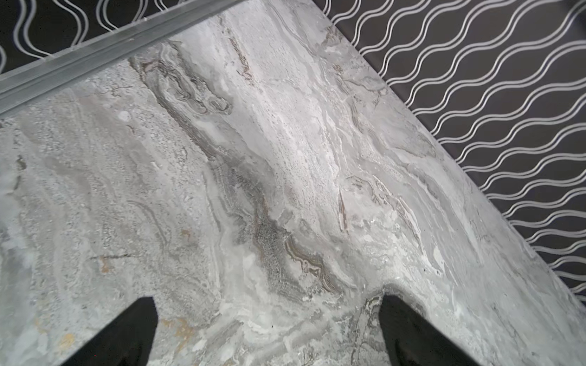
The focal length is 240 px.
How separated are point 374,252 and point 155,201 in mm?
267

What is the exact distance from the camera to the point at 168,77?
24.6 cm

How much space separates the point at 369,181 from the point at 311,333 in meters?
0.21

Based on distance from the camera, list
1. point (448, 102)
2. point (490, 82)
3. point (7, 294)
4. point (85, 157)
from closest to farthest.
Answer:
point (7, 294) → point (85, 157) → point (490, 82) → point (448, 102)

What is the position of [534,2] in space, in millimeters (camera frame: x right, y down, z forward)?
(340, -239, 363)

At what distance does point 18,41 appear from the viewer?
0.629 feet

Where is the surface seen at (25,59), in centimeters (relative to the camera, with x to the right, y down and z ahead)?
(-26.8, -11.5, 20.6)

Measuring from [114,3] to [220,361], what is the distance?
369mm

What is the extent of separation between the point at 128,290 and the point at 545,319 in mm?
680

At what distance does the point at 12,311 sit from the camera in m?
0.14

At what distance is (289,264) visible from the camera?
0.831 ft

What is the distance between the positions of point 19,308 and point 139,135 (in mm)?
144

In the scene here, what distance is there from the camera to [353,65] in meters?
0.44

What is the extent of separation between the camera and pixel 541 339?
1.501 feet

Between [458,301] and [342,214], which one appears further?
[458,301]

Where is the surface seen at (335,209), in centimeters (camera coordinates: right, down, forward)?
(5.2, 3.1, 30.9)

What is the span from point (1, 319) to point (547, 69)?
68.6cm

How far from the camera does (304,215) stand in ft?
0.93

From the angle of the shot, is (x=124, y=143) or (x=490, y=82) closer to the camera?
(x=124, y=143)

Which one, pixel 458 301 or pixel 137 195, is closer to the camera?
pixel 137 195

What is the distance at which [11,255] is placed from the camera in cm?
14.6

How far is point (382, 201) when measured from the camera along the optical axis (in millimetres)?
360

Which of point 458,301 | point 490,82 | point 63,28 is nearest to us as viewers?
point 63,28
